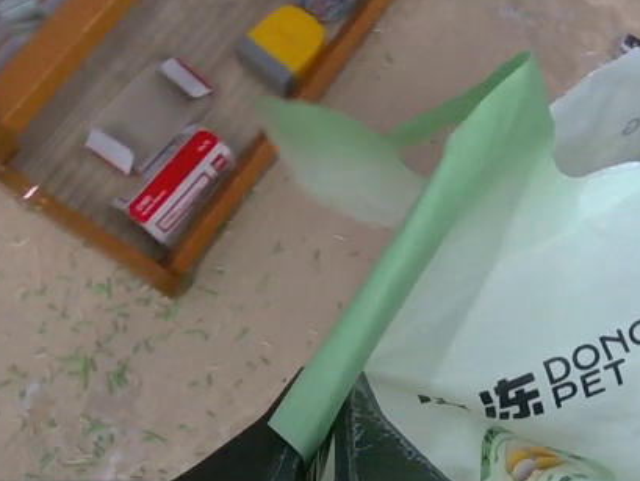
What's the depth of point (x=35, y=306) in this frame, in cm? About 39.0 cm
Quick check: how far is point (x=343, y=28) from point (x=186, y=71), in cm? About 10.8 cm
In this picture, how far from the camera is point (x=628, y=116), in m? About 0.183 m
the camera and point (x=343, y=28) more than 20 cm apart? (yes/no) Yes
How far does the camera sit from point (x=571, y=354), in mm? About 153 mm
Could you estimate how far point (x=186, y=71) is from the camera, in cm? About 41.0 cm
